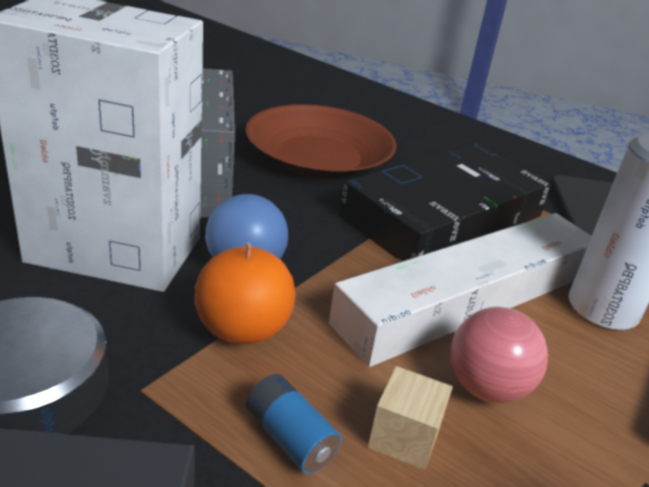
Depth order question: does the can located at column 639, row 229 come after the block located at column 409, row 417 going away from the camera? Yep.
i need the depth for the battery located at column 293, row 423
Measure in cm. Roughly 33.9 centimeters.
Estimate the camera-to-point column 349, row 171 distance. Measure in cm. Roughly 58.8 centimeters.
